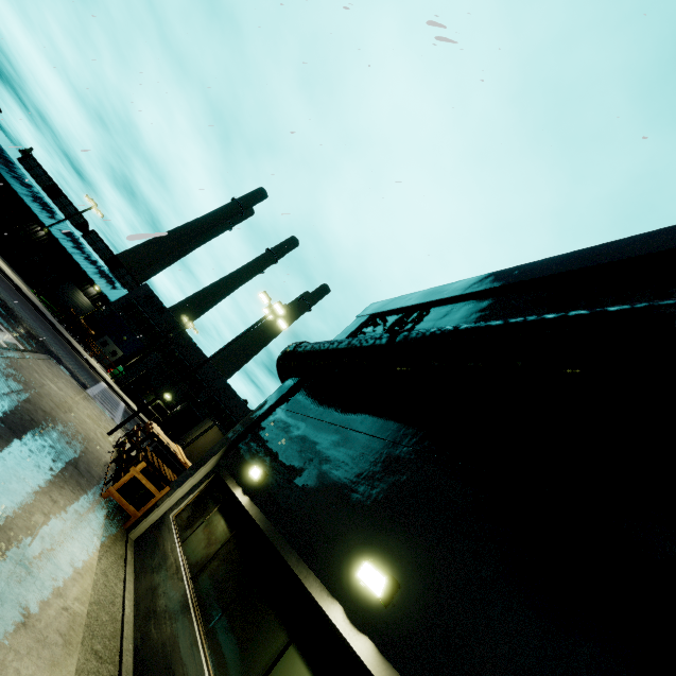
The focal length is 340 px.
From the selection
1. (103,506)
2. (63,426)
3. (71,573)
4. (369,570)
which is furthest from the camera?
(63,426)

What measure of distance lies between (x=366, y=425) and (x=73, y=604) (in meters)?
5.33

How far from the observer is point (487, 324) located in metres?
5.05

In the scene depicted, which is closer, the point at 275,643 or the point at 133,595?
the point at 275,643

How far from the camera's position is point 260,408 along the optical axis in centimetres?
1129

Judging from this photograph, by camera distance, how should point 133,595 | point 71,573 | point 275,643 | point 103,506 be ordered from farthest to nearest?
point 103,506, point 133,595, point 71,573, point 275,643

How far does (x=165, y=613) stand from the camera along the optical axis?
5.70 meters

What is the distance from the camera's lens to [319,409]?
9065mm

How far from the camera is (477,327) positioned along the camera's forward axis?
510 cm

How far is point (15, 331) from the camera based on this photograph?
16.5 m

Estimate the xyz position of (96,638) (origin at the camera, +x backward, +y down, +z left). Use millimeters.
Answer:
(-5029, 4465, 3592)

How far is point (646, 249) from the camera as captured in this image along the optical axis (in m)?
6.15

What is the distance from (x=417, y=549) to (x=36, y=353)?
59.6 feet

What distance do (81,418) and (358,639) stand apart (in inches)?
553

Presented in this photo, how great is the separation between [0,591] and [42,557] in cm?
124

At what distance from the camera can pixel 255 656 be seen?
14.0 ft

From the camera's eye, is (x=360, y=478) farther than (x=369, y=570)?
Yes

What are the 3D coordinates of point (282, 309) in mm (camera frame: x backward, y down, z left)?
(-18290, -1511, 2978)

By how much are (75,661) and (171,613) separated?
5.34 ft

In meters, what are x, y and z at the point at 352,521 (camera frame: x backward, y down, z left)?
(-5.05, 2.74, -0.22)

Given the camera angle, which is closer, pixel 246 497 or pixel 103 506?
pixel 246 497

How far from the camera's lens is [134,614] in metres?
6.16

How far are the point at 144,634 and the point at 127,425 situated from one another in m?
22.0
